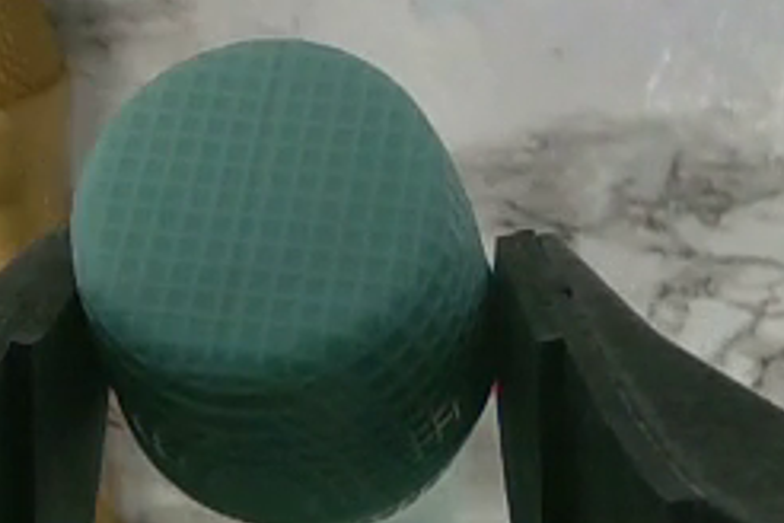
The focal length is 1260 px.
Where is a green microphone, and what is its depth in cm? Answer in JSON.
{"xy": [282, 275], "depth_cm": 11.8}
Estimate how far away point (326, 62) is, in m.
0.132
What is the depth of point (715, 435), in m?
0.083
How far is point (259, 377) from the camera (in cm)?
11.5
